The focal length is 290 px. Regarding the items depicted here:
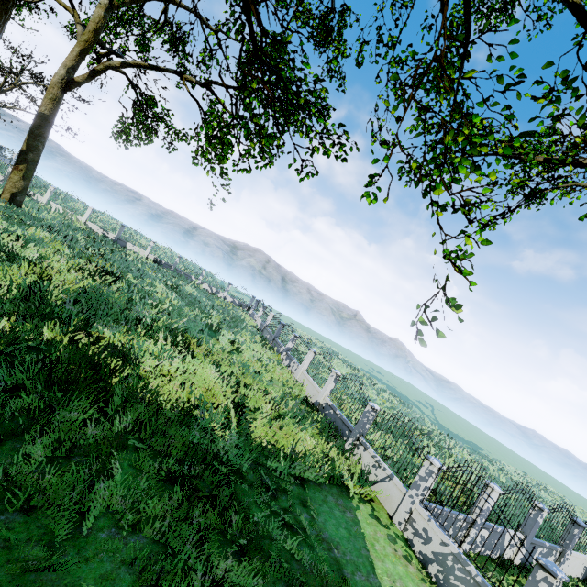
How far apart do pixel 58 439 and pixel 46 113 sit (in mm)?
23784

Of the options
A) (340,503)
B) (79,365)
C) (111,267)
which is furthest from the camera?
(111,267)

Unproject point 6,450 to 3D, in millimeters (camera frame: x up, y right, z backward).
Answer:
(-2504, -4562, -4672)

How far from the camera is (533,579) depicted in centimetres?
605

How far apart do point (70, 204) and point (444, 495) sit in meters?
47.3

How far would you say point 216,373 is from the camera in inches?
433

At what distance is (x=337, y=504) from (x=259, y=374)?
7815mm

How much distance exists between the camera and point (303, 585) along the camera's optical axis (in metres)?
5.27

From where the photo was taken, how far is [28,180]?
20.2m

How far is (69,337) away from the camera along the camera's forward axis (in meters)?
8.80

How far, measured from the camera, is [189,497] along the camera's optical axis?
5727 millimetres

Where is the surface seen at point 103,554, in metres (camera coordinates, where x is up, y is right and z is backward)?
(-3.61, -2.63, -4.06)

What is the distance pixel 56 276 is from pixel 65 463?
9.36m

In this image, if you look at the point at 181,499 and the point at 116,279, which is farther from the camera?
the point at 116,279

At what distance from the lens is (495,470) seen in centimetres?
2344

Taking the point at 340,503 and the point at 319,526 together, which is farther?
the point at 340,503

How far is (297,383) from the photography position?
691 inches

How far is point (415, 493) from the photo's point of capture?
8.83 meters

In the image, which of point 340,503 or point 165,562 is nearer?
point 165,562

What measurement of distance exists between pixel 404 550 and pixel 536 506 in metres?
7.26

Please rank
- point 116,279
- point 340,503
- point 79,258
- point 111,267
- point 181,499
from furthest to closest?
1. point 111,267
2. point 79,258
3. point 116,279
4. point 340,503
5. point 181,499

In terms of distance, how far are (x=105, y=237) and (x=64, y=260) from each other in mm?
17131

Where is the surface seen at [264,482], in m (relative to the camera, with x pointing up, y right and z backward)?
(-4.75, -0.73, -7.37)
